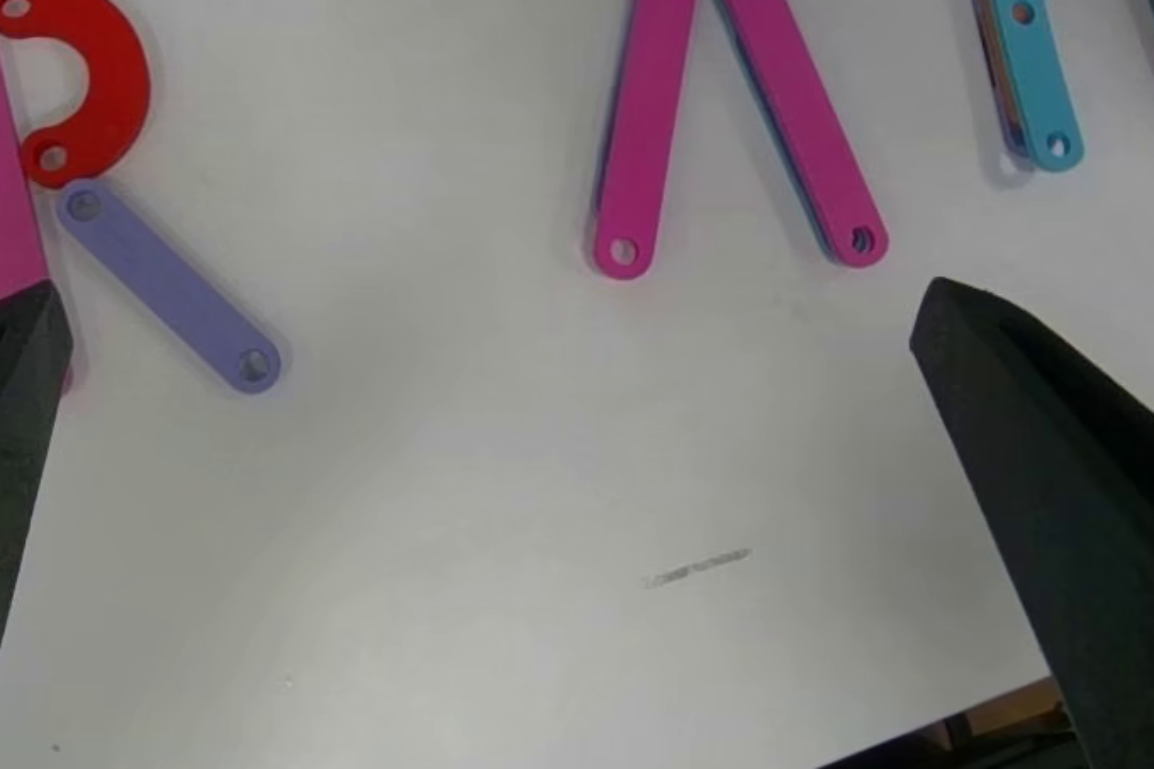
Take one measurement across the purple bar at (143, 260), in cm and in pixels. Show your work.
Physical span ≈ 8.8 cm
Edges: (67, 187), (273, 384)
Apparent span = √((273 − 67)² + (384 − 187)²) = 285 px
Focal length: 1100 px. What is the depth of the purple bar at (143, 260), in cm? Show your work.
Distance from the camera = focal length × physical span ÷ apparent span = 1100 × 8.8 ÷ 285 = 34.0 cm
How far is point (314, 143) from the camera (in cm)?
35.8
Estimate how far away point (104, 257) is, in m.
0.337
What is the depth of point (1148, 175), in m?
0.406
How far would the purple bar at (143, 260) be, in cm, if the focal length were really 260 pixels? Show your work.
Distance from the camera = focal length × physical span ÷ apparent span = 260 × 8.8 ÷ 285 = 8.0 cm
